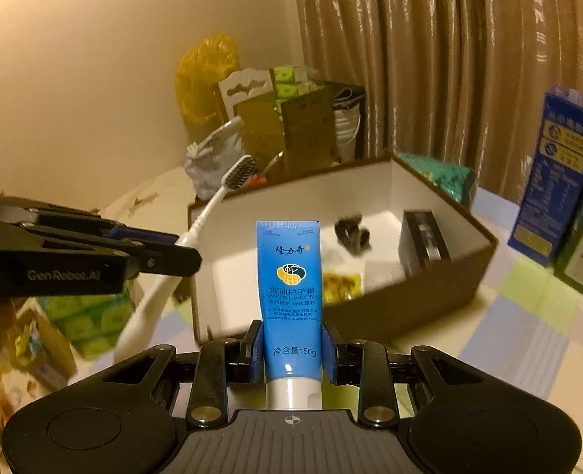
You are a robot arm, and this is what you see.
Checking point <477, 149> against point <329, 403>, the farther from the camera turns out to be point <477, 149>.
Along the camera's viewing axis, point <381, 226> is 19.6 in out.
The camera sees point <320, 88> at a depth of 47.1 in.
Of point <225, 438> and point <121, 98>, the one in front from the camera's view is point <225, 438>.
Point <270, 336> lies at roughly 5.1 in from the camera.
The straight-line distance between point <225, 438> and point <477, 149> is 60.4 in.
